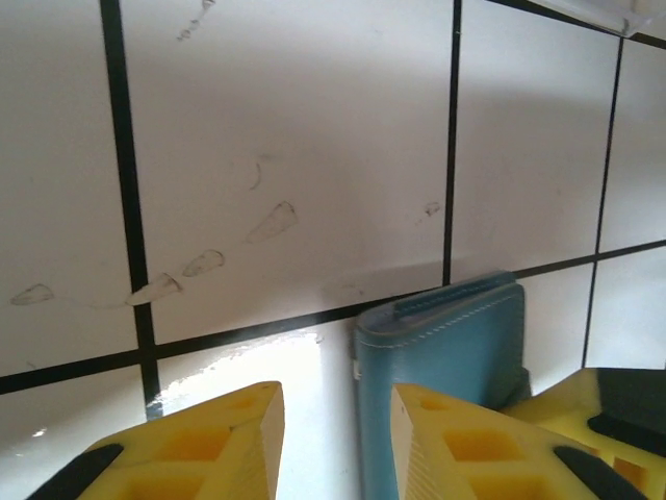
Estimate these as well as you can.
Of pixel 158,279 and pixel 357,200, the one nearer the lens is pixel 158,279.
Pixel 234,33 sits 9.8 cm from the camera.
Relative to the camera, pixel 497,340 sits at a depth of 13.9 cm.
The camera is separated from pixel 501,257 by 16.1 cm.
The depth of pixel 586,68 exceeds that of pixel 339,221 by 4.7 cm.
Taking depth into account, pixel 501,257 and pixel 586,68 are 8.8 cm apart.
